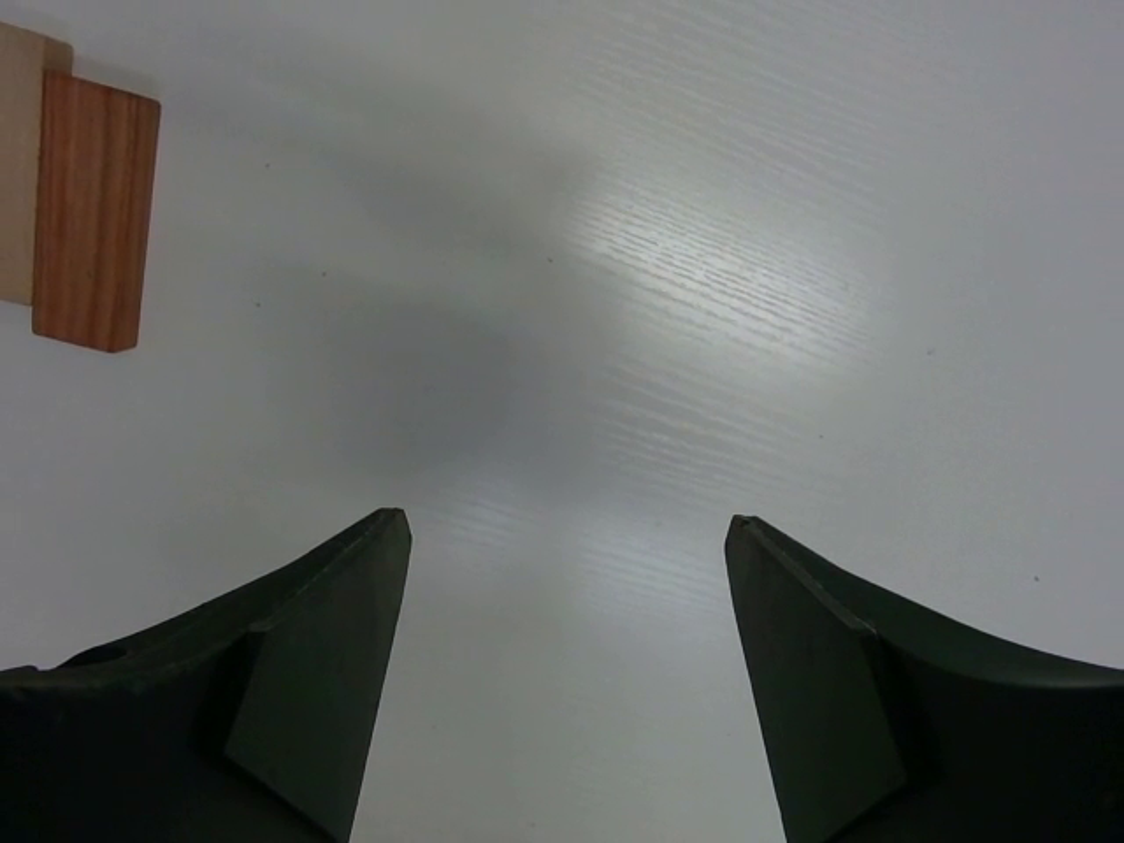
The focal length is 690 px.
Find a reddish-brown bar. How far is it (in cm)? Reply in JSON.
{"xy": [99, 130], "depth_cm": 22.5}
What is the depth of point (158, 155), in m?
0.240
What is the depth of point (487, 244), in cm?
25.3
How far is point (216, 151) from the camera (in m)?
0.241
